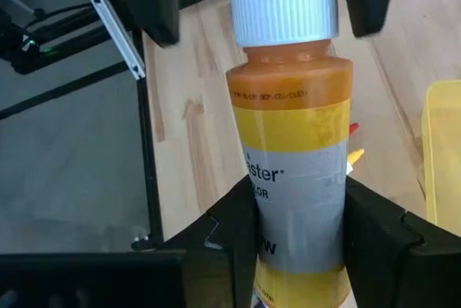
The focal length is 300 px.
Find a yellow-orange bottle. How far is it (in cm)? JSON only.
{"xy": [290, 86], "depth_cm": 6.7}
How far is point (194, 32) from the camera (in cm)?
52.7
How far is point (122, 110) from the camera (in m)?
1.587
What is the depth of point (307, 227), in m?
0.080
